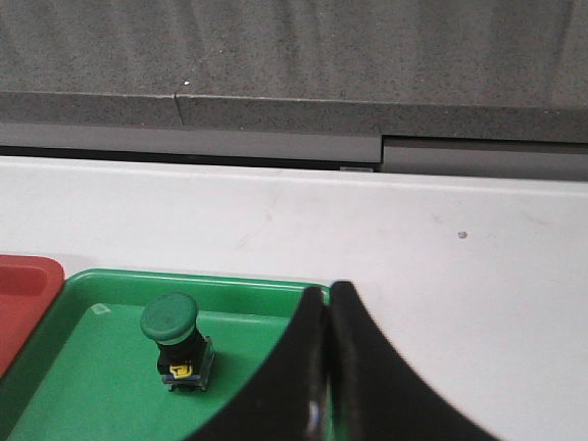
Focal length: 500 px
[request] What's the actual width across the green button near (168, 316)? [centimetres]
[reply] 3.7 centimeters.
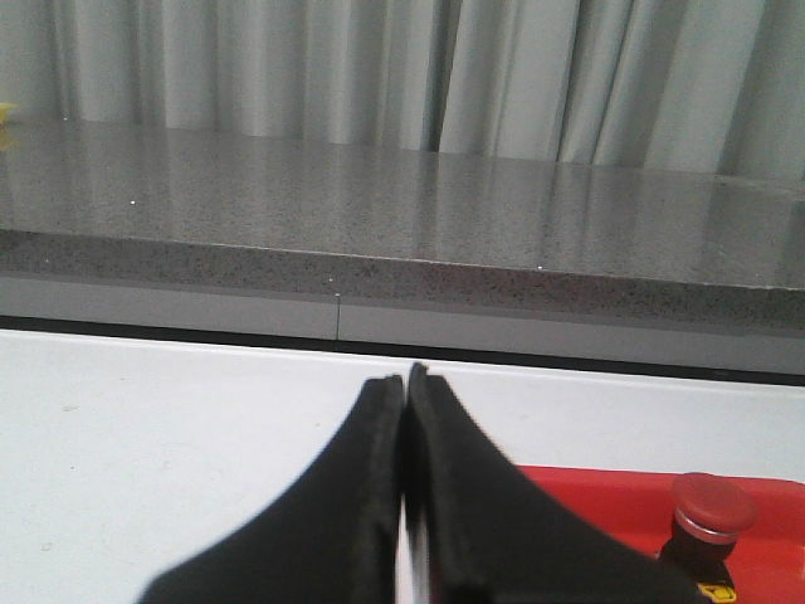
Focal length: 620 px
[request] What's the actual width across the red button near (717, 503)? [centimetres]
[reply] 3.6 centimeters.
